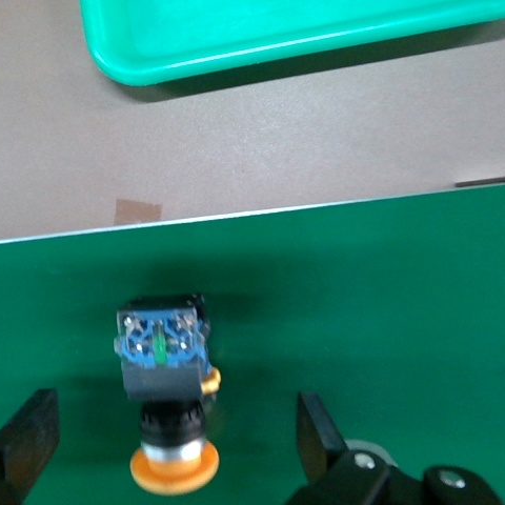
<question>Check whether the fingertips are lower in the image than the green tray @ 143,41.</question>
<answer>yes</answer>
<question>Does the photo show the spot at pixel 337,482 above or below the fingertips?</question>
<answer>below</answer>
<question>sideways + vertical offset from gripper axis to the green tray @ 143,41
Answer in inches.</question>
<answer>left by 1.0, up by 6.9</answer>
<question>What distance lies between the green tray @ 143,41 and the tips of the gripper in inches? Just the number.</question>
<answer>8.0</answer>
